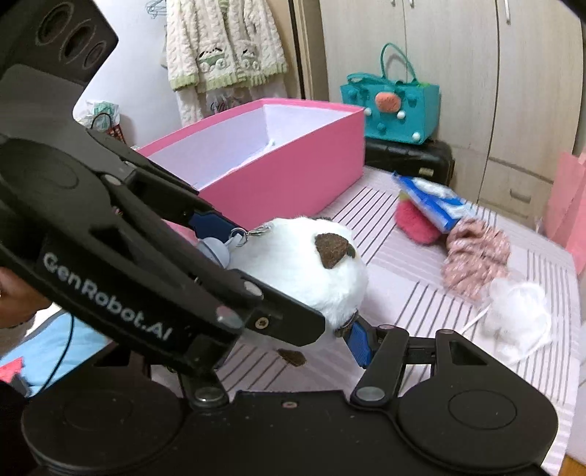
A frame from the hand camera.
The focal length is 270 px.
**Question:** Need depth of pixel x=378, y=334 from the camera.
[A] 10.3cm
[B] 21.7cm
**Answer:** [A]

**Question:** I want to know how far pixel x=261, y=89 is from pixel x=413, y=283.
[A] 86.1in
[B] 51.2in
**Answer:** [B]

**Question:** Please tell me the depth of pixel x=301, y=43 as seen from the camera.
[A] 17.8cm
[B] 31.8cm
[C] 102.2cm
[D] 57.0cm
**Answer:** [C]

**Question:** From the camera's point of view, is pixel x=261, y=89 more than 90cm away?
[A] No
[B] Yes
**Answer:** [B]

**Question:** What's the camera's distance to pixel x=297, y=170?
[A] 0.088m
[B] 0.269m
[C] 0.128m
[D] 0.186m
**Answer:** [B]

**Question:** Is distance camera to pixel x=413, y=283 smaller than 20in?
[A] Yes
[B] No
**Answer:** [A]

